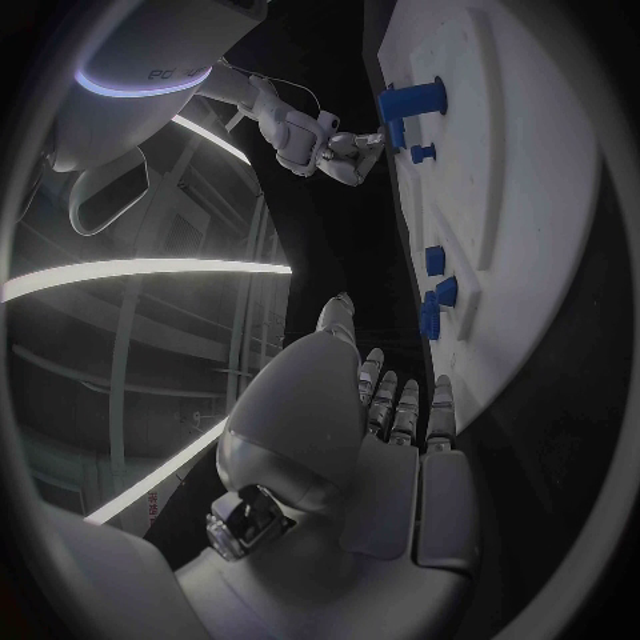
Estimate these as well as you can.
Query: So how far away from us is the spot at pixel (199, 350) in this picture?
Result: Around 213 centimetres
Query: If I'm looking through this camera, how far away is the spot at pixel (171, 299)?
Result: Around 181 centimetres
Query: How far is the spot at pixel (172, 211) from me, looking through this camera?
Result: Around 170 centimetres
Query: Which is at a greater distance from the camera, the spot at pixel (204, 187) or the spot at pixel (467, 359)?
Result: The spot at pixel (204, 187)
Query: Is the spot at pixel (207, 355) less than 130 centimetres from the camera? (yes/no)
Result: No
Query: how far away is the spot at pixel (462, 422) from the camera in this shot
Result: Around 13 centimetres
